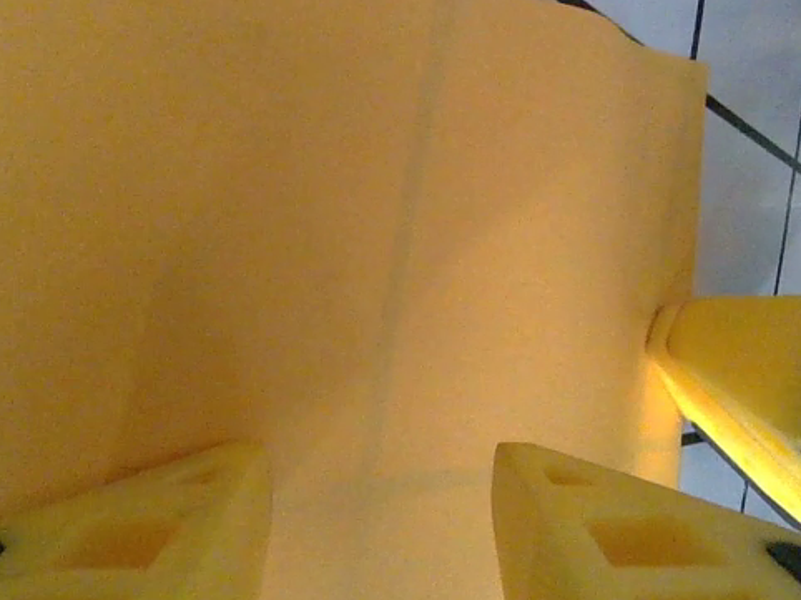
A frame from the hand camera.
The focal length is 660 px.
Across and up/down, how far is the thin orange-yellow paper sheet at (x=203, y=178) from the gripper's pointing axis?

23 millimetres to the left; 40 millimetres up

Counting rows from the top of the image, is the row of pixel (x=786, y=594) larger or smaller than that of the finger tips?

larger

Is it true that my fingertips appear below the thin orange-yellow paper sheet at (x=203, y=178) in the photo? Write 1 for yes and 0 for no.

1

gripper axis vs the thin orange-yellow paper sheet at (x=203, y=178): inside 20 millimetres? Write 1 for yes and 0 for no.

0

